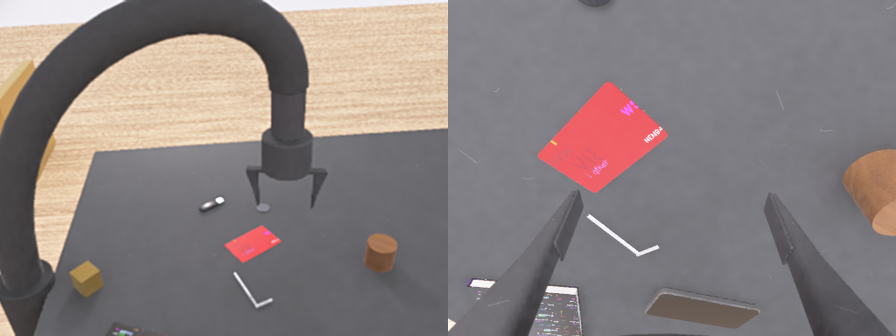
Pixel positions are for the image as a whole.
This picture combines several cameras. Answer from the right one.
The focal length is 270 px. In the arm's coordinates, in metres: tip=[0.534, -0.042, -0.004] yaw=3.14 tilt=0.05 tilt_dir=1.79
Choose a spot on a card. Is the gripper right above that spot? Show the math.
Card: at (602, 139)
Spot straight below the gripper: (673, 120)
Offset right in the picture ≈ -0.050 m
Offset up in the picture ≈ -0.015 m
Picture right, in the arm's axes = (cos(yaw), sin(yaw)) = (cos(3.14), sin(3.14)) = (-1.000, 0.002)
Picture up, in the arm's axes = (-sin(yaw), cos(yaw)) = (-0.002, -1.000)
Move = offset right × picture right + offset up × picture up = -0.050 × (-1.000, 0.002) + (-0.015) × (-0.002, -1.000) = (0.050, 0.015) m
New position = tip + move = (0.534, -0.042) + (0.050, 0.015) = (0.584, -0.027) m
Length of the move = √(0.050² + 0.015²) = 0.052 m
Lined up (within 0.02 m)? 0.052 ≥ 0.02, so no
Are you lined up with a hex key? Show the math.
Hex key: at (620, 239)
Spot straight below the gripper: (673, 120)
Offset right in the picture ≈ -0.051 m
Offset up in the picture ≈ -0.132 m
Picture right, in the arm's axes = (cos(yaw), sin(yaw)) = (cos(3.14), sin(3.14)) = (-1.000, 0.002)
Picture up, in the arm's axes = (-sin(yaw), cos(yaw)) = (-0.002, -1.000)
Move = offset right × picture right + offset up × picture up = -0.051 × (-1.000, 0.002) + (-0.132) × (-0.002, -1.000) = (0.051, 0.132) m
New position = tip + move = (0.534, -0.042) + (0.051, 0.132) = (0.585, 0.090) m
Length of the move = √(0.051² + 0.132²) = 0.142 m
Lined up (within 0.02 m)? 0.142 ≥ 0.02, so no
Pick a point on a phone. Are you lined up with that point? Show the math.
Phone: at (701, 308)
Spot straight below the gripper: (673, 120)
Offset right in the picture ≈ 0.040 m
Offset up in the picture ≈ -0.276 m
Picture right, in the arm's axes = (cos(yaw), sin(yaw)) = (cos(3.14), sin(3.14)) = (-1.000, 0.002)
Picture up, in the arm's axes = (-sin(yaw), cos(yaw)) = (-0.002, -1.000)
Move = offset right × picture right + offset up × picture up = 0.040 × (-1.000, 0.002) + (-0.276) × (-0.002, -1.000) = (-0.039, 0.276) m
New position = tip + move = (0.534, -0.042) + (-0.039, 0.276) = (0.495, 0.234) m
Length of the move = √((-0.039)² + 0.276²) = 0.279 m
Lined up (within 0.02 m)? 0.279 ≥ 0.02, so no
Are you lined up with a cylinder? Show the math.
Cylinder: at (875, 189)
Spot straight below the gripper: (673, 120)
Offset right in the picture ≈ 0.138 m
Offset up in the picture ≈ -0.035 m
Picture right, in the arm's axes = (cos(yaw), sin(yaw)) = (cos(3.14), sin(3.14)) = (-1.000, 0.002)
Picture up, in the arm's axes = (-sin(yaw), cos(yaw)) = (-0.002, -1.000)
Move = offset right × picture right + offset up × picture up = 0.138 × (-1.000, 0.002) + (-0.035) × (-0.002, -1.000) = (-0.138, 0.035) m
New position = tip + move = (0.534, -0.042) + (-0.138, 0.035) = (0.396, -0.007) m
Length of the move = √((-0.138)² + 0.035²) = 0.142 m
Lined up (within 0.02 m)? 0.142 ≥ 0.02, so no
